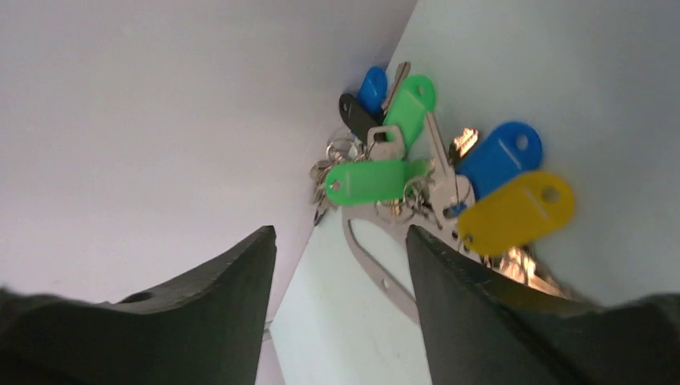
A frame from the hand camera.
Input: how far from the keys at x=374, y=180 are the gripper tips right now
A: 8 cm
B: 4 cm
C: 14 cm
D: 25 cm
Output: B
